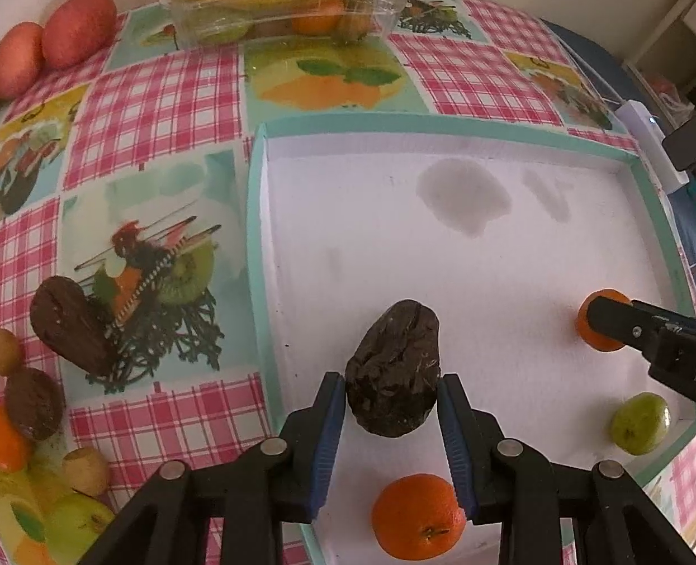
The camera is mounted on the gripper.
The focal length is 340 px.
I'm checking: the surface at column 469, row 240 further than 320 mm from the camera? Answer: Nope.
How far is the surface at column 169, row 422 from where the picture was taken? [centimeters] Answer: 13.1 cm.
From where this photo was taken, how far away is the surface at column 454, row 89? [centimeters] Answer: 21.2 cm.
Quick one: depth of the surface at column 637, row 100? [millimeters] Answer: 314 mm.
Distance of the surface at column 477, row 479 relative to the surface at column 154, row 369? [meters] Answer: 0.140 m.
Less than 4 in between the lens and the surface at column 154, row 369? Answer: Nope.
